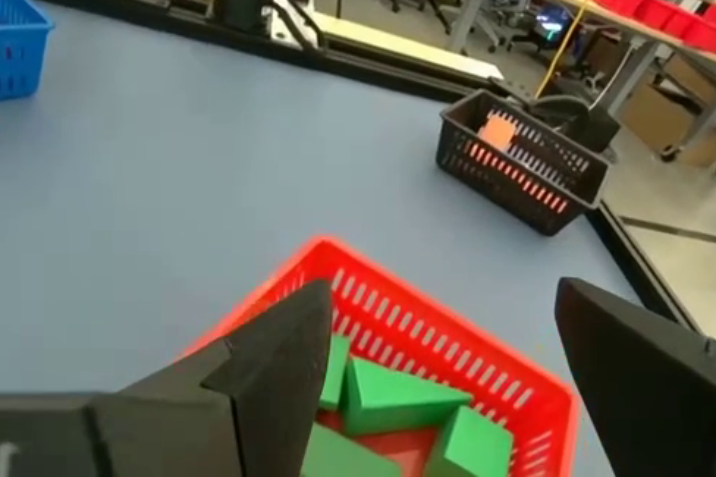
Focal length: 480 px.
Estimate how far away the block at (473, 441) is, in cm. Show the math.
Physical size ≈ 3.6 cm
Endpoints: (437, 441), (512, 441)
Size in the image = 512 - 437 = 75 px
Depth = focal length * physical size / size in the image = 480 * 3.6 / 75 = 23.0 cm
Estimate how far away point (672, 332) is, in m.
0.076
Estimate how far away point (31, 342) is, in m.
0.211
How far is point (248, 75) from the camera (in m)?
0.459
